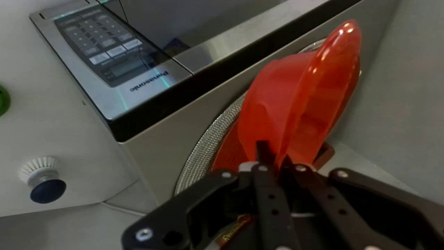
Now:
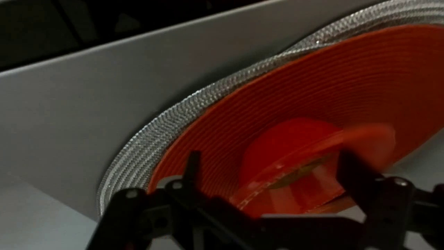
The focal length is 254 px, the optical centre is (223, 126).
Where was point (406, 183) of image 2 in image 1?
on the gripper
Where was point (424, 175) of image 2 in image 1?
[350, 139]
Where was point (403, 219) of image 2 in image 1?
on the gripper
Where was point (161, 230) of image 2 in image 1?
on the gripper
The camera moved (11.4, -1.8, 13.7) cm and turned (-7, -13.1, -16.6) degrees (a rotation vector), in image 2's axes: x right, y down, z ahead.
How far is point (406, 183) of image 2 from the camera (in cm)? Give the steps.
In image 1: it moves with the camera, so can't triangulate
Estimated depth ~ 11.4 cm
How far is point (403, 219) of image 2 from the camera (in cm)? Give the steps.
In image 1: it moves with the camera, so can't triangulate
Estimated depth ~ 8.5 cm
